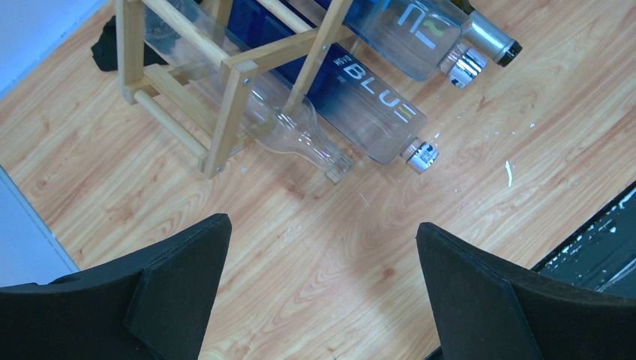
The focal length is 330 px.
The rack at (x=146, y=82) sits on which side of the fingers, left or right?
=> left
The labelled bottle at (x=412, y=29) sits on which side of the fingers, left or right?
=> right
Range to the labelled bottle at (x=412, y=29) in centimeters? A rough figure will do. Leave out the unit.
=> 30
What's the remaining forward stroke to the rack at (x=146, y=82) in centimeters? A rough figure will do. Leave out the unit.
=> 20
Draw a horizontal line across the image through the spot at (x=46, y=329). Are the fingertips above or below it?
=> above
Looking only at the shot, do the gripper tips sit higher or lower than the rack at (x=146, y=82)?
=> lower
